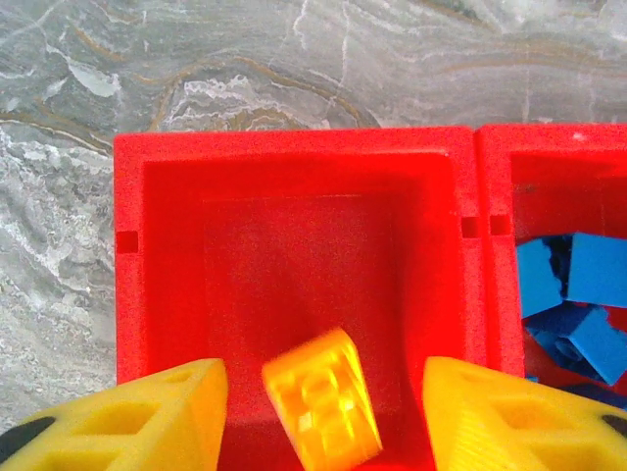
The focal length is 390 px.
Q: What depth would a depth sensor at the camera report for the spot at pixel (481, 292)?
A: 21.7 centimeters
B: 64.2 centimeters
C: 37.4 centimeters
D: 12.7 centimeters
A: D: 12.7 centimeters
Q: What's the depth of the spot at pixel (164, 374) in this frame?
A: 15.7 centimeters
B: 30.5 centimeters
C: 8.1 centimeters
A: C: 8.1 centimeters
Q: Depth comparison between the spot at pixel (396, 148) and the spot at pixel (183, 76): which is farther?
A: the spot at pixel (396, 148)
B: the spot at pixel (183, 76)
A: B: the spot at pixel (183, 76)
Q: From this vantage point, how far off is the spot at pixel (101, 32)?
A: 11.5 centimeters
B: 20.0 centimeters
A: B: 20.0 centimeters
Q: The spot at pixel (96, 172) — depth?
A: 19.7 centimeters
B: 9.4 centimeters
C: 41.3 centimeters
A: A: 19.7 centimeters
